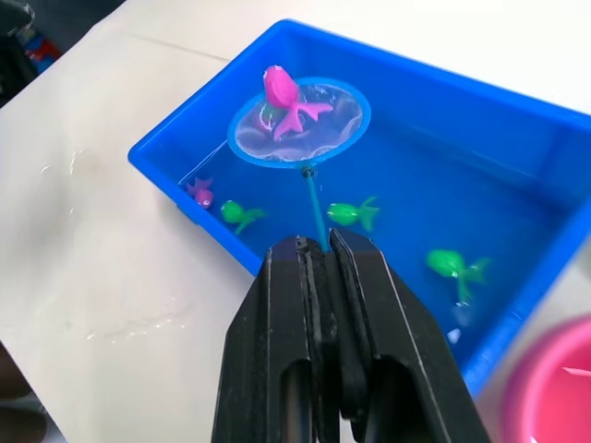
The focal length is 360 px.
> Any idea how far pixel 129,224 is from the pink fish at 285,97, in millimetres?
255
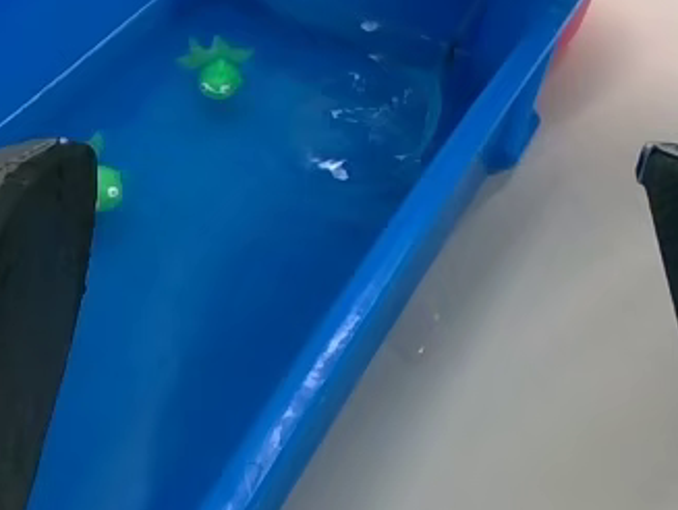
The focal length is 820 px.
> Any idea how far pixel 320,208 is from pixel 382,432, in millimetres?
95
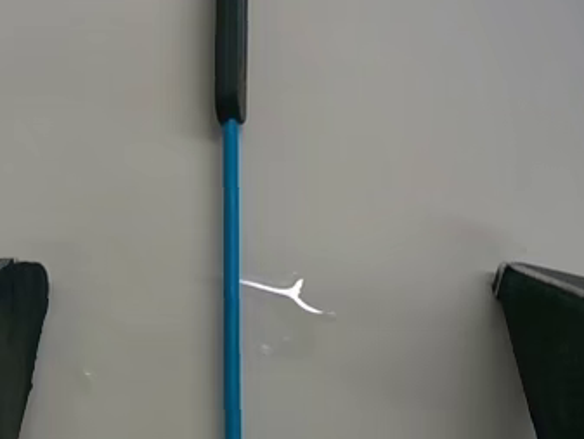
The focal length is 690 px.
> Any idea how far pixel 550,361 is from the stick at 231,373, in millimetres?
42
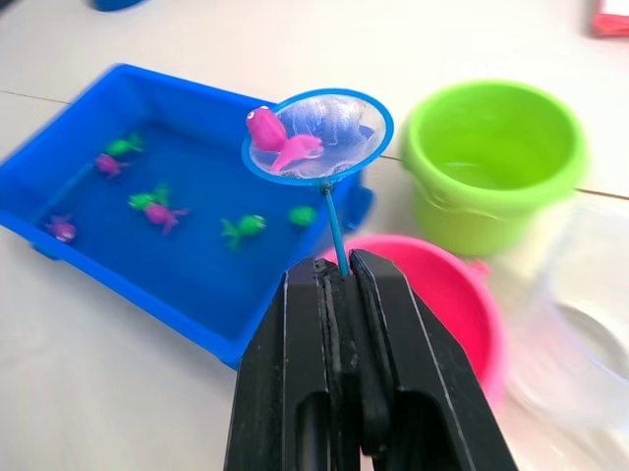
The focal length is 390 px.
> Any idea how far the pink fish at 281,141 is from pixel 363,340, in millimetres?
145
